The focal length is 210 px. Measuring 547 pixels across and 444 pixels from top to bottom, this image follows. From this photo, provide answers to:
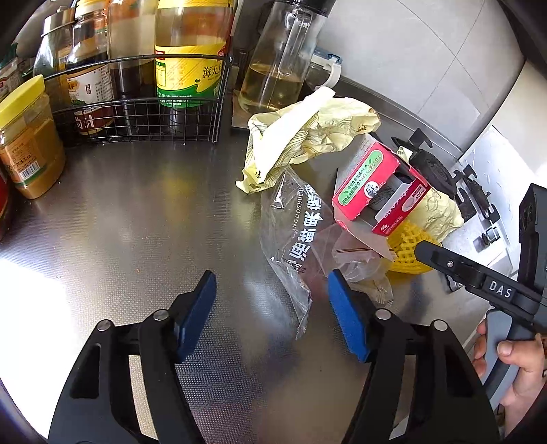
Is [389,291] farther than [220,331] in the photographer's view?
Yes

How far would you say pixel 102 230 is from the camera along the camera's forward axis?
0.406ft

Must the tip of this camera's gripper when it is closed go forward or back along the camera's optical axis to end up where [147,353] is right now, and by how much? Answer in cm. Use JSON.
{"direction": "back", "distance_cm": 8.1}

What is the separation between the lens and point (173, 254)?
5.31 inches

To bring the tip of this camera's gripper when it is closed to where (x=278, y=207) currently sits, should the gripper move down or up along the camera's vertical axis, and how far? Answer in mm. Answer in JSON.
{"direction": "up", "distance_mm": 44}

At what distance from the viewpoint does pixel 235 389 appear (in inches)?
3.82

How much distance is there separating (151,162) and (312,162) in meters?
0.175

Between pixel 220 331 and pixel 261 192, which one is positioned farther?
pixel 261 192

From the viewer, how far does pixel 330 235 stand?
5.77 inches

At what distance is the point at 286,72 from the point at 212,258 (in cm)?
21.9

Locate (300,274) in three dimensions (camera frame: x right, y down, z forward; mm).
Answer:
(19, 38, 142)

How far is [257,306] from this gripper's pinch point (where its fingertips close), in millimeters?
26

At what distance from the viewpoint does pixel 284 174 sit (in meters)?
0.160

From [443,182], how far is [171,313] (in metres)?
0.451

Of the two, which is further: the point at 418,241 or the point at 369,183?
the point at 418,241

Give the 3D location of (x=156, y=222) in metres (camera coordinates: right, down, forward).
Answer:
(-0.089, 0.002, 0.143)

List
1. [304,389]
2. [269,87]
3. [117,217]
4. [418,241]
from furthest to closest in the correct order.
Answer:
[269,87] > [418,241] > [117,217] > [304,389]

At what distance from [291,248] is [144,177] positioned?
0.141 metres

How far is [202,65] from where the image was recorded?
13.6cm

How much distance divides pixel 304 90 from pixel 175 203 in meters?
0.307

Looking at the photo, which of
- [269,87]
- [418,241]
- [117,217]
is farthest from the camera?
[269,87]

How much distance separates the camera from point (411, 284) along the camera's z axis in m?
0.183

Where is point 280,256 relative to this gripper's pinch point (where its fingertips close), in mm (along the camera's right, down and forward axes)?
(5, -9, 17)

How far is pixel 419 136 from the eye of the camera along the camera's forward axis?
37.5 centimetres

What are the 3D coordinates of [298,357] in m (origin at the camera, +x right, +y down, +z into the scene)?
(0.017, 0.093, 0.120)

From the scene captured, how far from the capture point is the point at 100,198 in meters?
0.136

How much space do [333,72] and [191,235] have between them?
33.1 centimetres
